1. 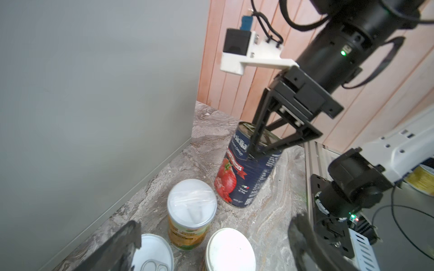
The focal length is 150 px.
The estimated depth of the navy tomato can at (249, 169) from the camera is 208 millimetres.
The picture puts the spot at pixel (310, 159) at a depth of 526 millimetres.
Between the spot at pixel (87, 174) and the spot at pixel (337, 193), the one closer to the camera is the spot at pixel (87, 174).
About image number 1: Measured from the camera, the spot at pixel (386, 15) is 137 millimetres away.
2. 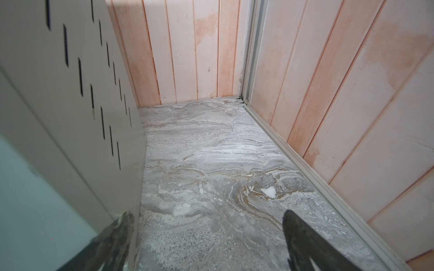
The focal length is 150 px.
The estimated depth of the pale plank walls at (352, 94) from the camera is 238 millimetres.
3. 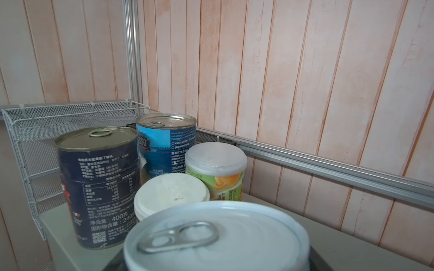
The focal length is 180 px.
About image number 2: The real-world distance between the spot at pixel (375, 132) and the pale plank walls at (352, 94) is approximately 62 millimetres.
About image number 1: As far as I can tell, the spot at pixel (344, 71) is 159 millimetres from the camera.
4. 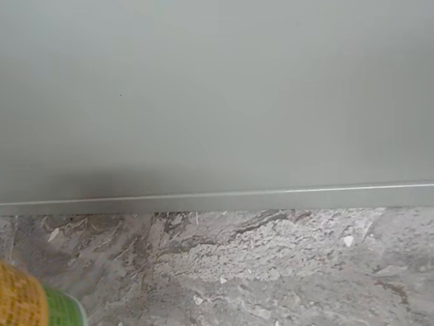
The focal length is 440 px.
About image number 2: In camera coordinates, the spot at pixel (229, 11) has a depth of 399 millimetres.
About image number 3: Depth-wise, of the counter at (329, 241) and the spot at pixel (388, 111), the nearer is the counter at (329, 241).
